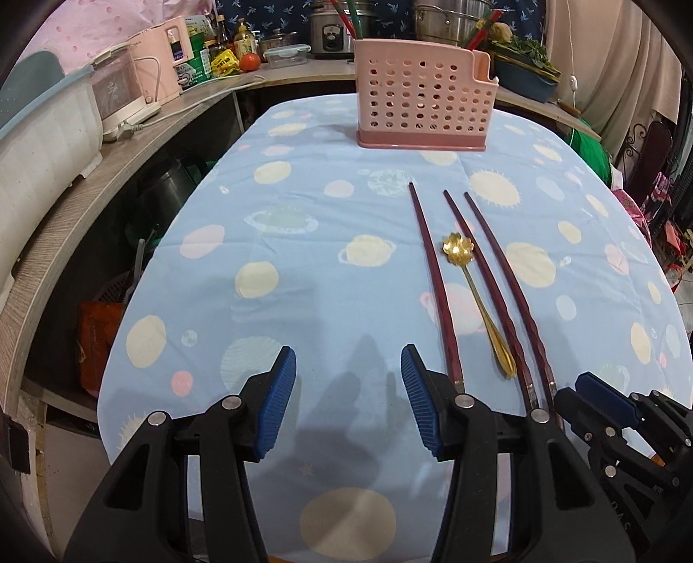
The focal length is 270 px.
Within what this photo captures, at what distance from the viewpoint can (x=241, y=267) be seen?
20.4 cm

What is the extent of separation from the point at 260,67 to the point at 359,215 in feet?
3.03

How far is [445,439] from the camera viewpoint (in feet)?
0.20

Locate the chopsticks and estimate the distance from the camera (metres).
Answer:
(433,277), 0.191 metres

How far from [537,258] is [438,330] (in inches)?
5.07

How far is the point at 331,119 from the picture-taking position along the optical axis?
385 millimetres

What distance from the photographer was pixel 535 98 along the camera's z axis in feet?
1.71

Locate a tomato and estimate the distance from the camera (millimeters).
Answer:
(249, 61), 626 millimeters

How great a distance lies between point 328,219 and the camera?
0.760 ft

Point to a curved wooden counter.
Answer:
(108, 173)

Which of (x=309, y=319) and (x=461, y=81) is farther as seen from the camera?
(x=461, y=81)

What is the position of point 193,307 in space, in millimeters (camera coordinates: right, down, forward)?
(-121, 21, 184)

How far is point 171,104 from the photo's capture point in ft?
1.38

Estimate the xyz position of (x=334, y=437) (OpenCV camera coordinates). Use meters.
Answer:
(-0.007, 0.088, 0.131)

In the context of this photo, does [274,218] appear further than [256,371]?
Yes

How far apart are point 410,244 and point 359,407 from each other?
0.13 m

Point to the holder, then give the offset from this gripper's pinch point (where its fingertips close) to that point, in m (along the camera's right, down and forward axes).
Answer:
(422, 113), offset (0.093, -0.241, 0.141)

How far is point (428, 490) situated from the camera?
108mm

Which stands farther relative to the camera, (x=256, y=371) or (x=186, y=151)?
(x=186, y=151)

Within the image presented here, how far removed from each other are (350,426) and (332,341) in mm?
55

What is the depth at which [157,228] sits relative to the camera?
44.8cm

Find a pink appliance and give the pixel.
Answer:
(160, 60)
